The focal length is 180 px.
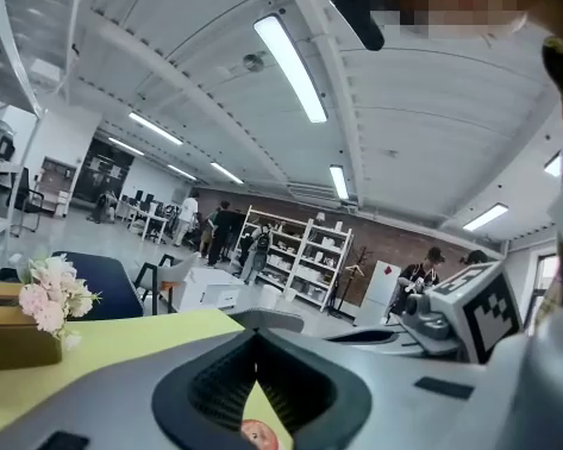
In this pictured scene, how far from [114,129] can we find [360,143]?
19.444ft

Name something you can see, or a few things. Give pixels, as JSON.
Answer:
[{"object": "apple", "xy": [260, 444]}]

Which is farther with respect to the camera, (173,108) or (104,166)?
(104,166)

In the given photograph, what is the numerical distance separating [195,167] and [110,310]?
5128mm

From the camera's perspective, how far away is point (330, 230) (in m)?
4.16

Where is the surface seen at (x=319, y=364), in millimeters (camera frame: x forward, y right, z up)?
(60, 17, -55)

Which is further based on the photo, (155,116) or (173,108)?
(155,116)

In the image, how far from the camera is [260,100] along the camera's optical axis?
223.9cm

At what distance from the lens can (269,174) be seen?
4.72m

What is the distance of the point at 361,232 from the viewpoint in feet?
13.98

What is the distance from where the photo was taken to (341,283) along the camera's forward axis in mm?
4073

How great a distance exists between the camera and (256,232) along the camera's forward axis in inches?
158.62

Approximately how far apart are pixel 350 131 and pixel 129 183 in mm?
5399

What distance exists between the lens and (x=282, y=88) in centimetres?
194.6

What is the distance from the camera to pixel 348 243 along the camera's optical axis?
13.162ft

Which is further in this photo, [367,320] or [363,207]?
[363,207]

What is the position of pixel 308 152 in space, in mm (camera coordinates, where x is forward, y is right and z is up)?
(3273, 522, 1327)

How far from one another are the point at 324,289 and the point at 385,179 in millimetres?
2617
